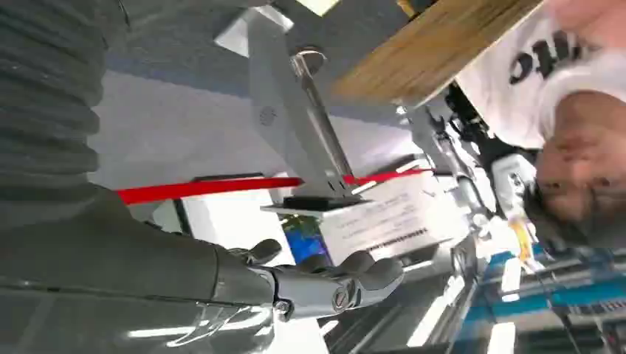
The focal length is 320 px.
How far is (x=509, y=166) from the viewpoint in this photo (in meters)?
1.742

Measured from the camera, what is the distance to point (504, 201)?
70.44 inches

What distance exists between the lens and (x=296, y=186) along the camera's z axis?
1346 millimetres

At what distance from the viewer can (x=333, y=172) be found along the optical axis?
139.3 cm
